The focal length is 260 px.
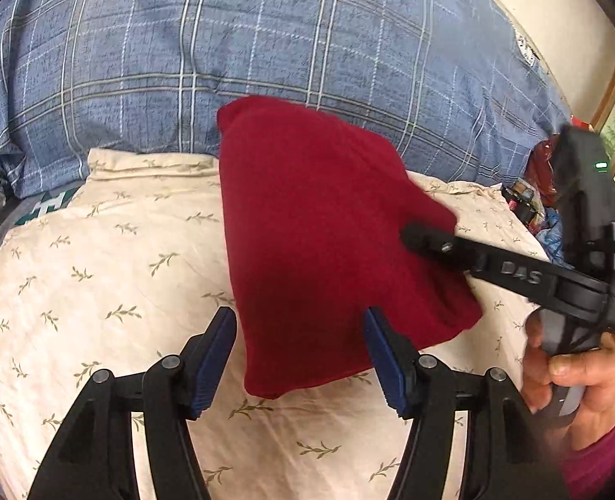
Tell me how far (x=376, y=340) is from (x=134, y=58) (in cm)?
32.4

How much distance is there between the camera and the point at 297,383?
0.408 ft

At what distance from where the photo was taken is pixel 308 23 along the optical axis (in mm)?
212

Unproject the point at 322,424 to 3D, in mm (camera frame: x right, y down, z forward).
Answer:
(11, 110, 135)

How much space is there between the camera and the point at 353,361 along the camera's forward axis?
12.9 centimetres

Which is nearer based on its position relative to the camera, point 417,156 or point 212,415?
point 212,415

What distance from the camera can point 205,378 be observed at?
7.2cm

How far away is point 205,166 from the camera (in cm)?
26.3

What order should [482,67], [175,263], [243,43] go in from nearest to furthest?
[175,263]
[243,43]
[482,67]

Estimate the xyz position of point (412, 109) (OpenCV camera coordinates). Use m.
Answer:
(0.157, -0.206, 0.314)

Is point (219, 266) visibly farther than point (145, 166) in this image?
No

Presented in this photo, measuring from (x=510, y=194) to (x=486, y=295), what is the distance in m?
0.439

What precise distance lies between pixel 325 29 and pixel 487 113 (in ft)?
1.133

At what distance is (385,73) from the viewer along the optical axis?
10.73 inches

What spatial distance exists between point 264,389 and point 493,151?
574mm

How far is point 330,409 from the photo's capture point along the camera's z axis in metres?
0.142

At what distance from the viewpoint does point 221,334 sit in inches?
3.62
